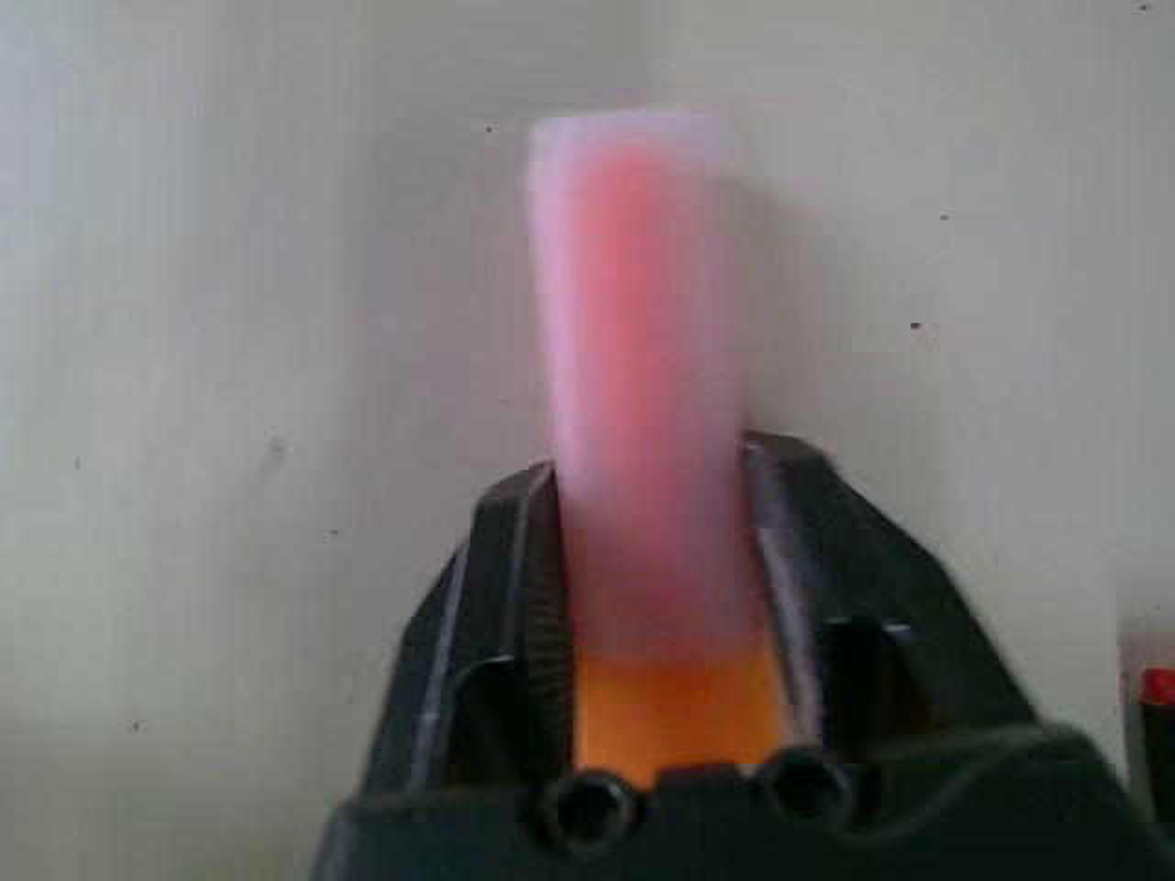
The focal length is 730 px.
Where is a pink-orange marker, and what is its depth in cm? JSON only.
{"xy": [680, 683], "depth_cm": 8.8}
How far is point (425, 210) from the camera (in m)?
0.107
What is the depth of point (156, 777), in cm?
10.1
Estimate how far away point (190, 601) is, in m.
0.104
